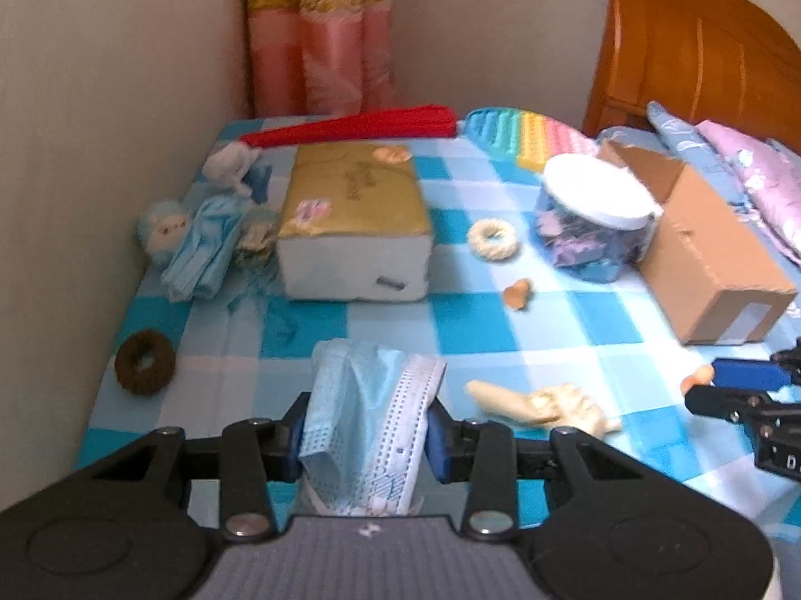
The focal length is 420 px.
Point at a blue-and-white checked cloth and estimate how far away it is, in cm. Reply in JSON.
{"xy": [485, 315], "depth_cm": 28.1}
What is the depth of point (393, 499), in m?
0.11
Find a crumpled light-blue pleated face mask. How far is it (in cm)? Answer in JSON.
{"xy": [371, 415], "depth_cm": 12.9}
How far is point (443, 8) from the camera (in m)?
0.94
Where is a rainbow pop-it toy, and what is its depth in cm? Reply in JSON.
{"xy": [530, 135], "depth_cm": 50.9}
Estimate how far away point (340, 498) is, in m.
0.11
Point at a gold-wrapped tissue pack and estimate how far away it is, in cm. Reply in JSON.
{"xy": [355, 210], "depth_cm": 25.6}
